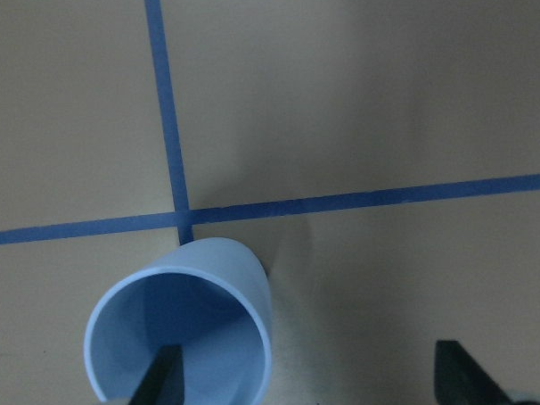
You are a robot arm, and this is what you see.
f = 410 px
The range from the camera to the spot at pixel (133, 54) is 0.248 m.
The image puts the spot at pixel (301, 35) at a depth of 0.240 m.
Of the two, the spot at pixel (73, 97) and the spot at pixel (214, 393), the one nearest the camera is the spot at pixel (214, 393).
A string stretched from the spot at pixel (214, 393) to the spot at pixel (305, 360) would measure 0.091 m.
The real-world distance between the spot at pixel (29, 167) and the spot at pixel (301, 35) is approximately 0.187 m.
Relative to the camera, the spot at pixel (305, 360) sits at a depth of 0.269 m.
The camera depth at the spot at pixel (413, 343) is 0.261 m.
